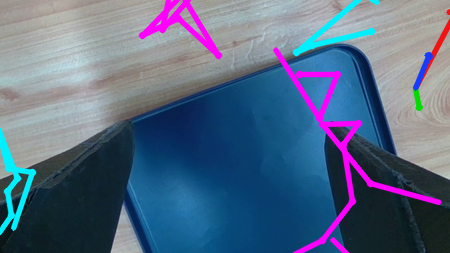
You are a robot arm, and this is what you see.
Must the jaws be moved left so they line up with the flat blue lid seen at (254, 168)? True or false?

False

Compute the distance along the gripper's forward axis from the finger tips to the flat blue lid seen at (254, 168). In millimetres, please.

41

